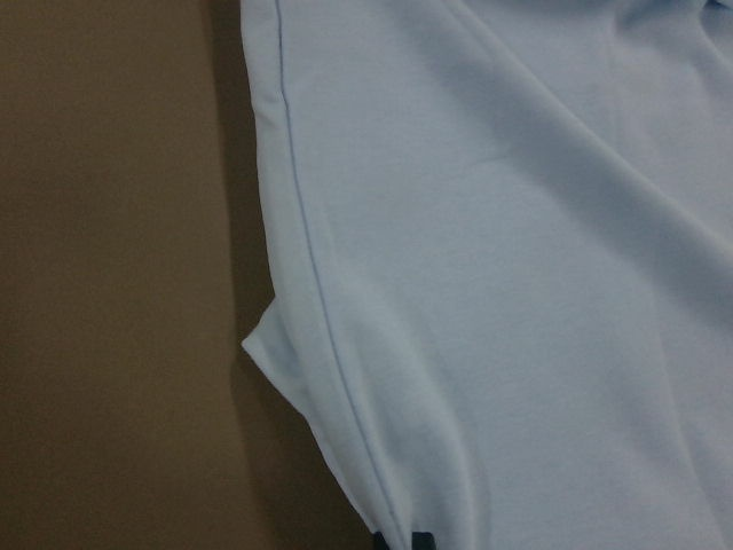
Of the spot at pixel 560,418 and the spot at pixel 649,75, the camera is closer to the spot at pixel 560,418.
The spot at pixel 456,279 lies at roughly 7.6 in from the camera.
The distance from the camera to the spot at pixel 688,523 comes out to 7.2 in.
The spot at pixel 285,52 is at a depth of 7.9 in.
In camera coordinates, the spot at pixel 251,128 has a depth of 7.7 in.
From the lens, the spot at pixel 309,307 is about 6.6 in away.
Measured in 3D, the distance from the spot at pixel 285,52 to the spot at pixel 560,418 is 6.6 in.
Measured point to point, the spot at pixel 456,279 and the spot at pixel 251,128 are 3.6 in apart.
